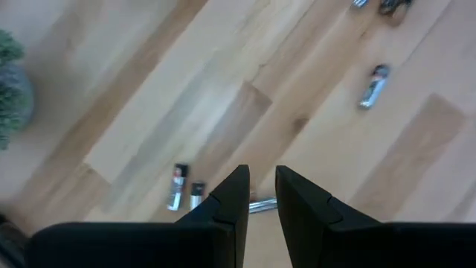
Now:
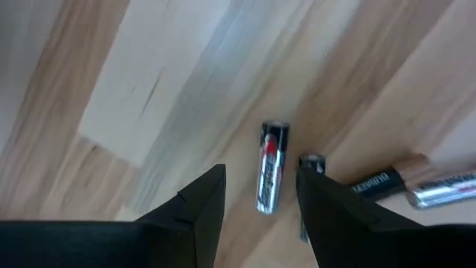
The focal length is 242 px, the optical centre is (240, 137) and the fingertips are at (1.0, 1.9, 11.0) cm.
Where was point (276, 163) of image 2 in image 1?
[179, 183]
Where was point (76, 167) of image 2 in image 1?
[75, 182]
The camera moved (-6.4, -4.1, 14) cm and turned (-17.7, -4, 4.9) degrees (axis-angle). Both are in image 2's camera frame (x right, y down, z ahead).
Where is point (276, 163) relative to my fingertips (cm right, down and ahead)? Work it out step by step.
Match in image 1: (179, 183)
Lens distortion: small
Without the rotation = (179, 183) rotated by (17.7, 4, -4.9) degrees = (198, 112)
Disparity in x = 198 - 276 = -78 px
Pixels from centre = 198 - 240 = -42 px
Depth = (focal length * move right - pixels from centre * move ahead) / disparity = (242 * (-6.4) - (-42) * 14) / (-78) = (-1548.8 - (-588)) / (-78) = -960.8 / (-78) = 12.3 cm
Right of the camera = (x - centre x) * depth / focal length = (276 - 240) * 12.3 / 242 = 1.8 cm
Down from the camera = (y - centre y) * depth / focal length = (163 - 137) * 12.3 / 242 = 1.3 cm
From the fingertips = (right, down, depth) - fingertips = (1.8, 1.3, 12.3) - (1.0, 1.9, 11.0) = (0.8, -0.6, 1.3) cm
Is that point where the fingertips would close? maybe
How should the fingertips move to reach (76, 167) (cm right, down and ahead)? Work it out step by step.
Match in image 1: (75, 182)
Lens distortion: small
Without the rotation = (75, 182) rotated by (17.7, 4, -4.9) degrees = (102, 119)
Disparity in y = 119 - 167 = -48 px
Pixels from centre = 119 - 137 = -18 px
Depth = (focal length * move down - pixels from centre * move ahead) / disparity = (242 * (-4.1) - (-18) * 14) / (-48) = (-992.2 - (-252)) / (-48) = -740.2 / (-48) = 15.4 cm
Right of the camera = (x - centre x) * depth / focal length = (76 - 240) * 15.4 / 242 = -10.4 cm
Down from the camera = (y - centre y) * depth / focal length = (167 - 137) * 15.4 / 242 = 1.9 cm
From the fingertips = (right, down, depth) - fingertips = (-10.4, 1.9, 15.4) - (1.0, 1.9, 11.0) = (-11.4, 0.0, 4.4) cm
Is that point where the fingertips would close? no
